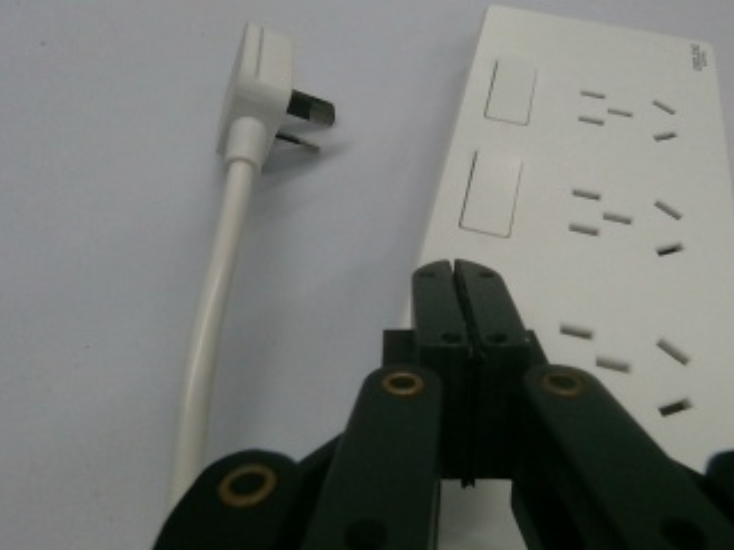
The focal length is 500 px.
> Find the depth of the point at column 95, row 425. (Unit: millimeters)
135
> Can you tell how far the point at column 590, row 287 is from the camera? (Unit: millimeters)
124
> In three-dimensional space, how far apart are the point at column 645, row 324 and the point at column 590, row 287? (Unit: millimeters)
16
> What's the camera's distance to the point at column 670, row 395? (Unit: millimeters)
109
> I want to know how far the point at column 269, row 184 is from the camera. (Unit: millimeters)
175
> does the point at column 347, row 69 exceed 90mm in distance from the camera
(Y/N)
Y.
